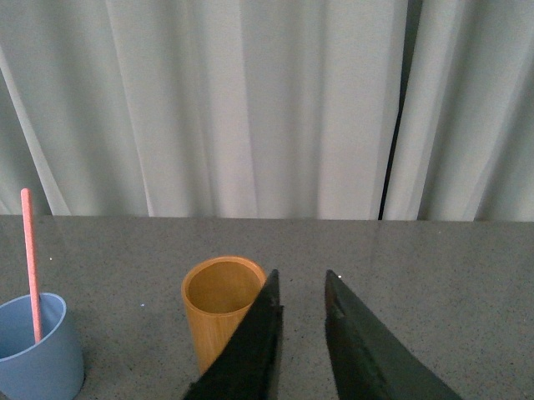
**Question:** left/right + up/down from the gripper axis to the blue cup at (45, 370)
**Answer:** left: 214 millimeters, then down: 216 millimeters

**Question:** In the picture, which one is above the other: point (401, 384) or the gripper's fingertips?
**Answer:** the gripper's fingertips

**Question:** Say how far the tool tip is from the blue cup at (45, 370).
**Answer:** 323 millimeters

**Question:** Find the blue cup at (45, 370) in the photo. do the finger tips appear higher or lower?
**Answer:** higher

